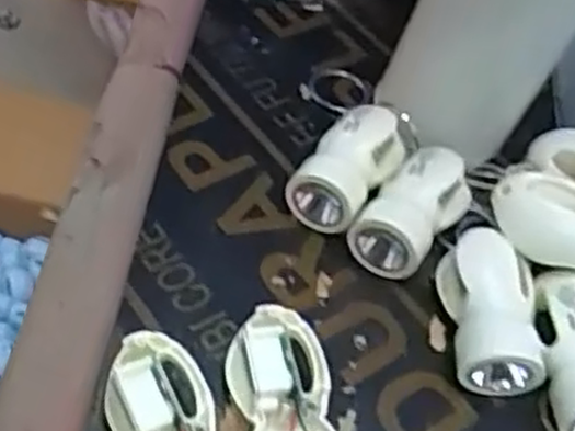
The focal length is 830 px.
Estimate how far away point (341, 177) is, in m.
0.346
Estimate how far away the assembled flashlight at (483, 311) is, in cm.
32.7
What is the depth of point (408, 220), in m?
0.335
